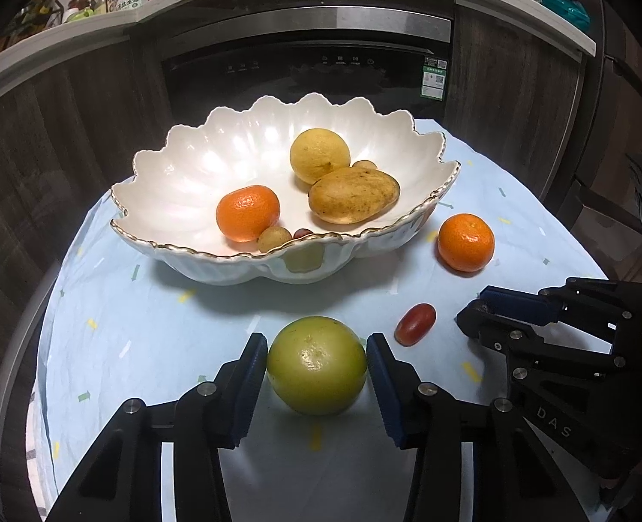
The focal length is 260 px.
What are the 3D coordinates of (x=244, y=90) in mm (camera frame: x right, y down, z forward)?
(-152, -348, 438)

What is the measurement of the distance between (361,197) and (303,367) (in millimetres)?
128

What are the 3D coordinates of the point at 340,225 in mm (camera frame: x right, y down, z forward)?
(15, -28, 202)

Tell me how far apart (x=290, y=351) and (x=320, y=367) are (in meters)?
0.01

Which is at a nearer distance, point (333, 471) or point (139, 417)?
point (139, 417)

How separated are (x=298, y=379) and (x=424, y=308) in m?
0.09

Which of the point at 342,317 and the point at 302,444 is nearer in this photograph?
the point at 302,444

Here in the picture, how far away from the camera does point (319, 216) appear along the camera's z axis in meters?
0.20

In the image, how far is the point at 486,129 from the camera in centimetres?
41.2

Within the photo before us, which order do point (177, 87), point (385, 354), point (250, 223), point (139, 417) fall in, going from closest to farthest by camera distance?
1. point (139, 417)
2. point (385, 354)
3. point (250, 223)
4. point (177, 87)

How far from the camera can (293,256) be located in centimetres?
11.0

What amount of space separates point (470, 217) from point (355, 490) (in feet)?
0.61

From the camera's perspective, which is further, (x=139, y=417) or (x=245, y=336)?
(x=245, y=336)

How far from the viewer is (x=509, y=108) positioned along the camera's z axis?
0.36m

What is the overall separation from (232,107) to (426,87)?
389 millimetres

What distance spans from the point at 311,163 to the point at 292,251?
12.8cm

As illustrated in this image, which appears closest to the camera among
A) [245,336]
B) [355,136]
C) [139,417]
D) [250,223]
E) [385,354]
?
[139,417]

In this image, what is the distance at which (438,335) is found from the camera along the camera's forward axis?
0.14 m

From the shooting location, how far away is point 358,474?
9.5 centimetres

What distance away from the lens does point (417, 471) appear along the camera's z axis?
0.05 meters

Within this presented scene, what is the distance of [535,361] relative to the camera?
0.276 ft

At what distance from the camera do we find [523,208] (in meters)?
0.23

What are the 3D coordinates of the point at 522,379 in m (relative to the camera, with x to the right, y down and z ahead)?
(0.084, 0.048, 0.077)
